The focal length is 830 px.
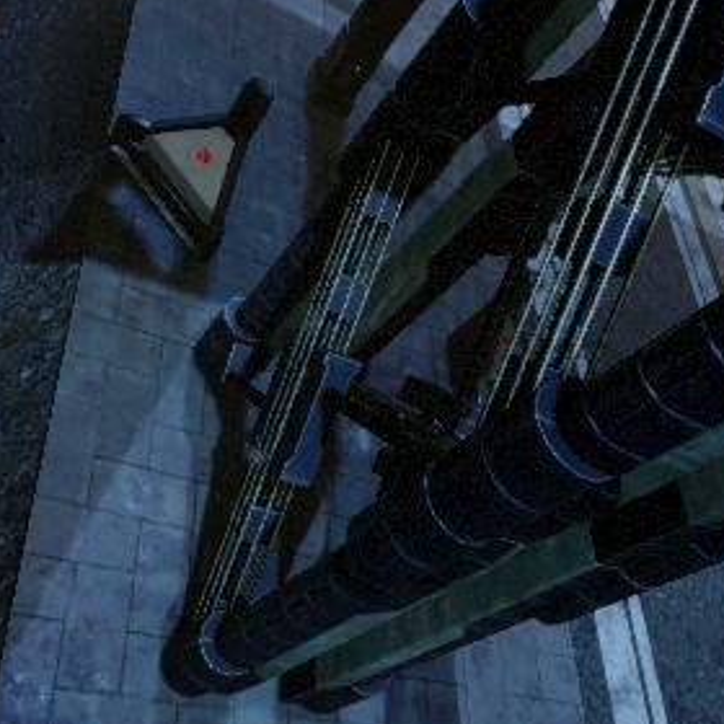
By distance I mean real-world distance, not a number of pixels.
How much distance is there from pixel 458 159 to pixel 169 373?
19.4ft

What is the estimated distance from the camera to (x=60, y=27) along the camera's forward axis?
9385 mm

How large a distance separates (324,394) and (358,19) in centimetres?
602

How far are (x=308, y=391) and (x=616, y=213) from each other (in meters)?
2.34

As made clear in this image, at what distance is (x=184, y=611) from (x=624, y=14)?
4.57 metres

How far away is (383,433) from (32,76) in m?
6.88

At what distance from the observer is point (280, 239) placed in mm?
8393

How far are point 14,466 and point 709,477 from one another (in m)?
4.72

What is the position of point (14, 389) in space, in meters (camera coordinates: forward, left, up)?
(6.41, 2.79, -0.22)

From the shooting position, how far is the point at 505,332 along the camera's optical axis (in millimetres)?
8613

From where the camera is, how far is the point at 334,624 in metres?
4.40

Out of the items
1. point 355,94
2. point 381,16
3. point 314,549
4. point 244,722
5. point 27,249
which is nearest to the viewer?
point 244,722

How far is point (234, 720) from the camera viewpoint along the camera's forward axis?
220 inches

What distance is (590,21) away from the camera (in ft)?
54.3

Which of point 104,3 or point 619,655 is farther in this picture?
point 104,3

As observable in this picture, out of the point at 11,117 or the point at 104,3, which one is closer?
the point at 11,117

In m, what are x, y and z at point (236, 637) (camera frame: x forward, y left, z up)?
(4.84, 0.77, -1.65)

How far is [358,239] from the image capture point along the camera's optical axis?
517 cm

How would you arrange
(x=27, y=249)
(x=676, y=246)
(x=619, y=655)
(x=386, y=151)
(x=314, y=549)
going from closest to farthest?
(x=386, y=151), (x=314, y=549), (x=27, y=249), (x=619, y=655), (x=676, y=246)

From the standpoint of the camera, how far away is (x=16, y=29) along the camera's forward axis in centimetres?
927

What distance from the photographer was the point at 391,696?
6.37m

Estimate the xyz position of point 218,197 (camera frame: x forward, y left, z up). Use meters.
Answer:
(7.57, 1.35, 1.49)

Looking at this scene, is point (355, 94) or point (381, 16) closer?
point (381, 16)
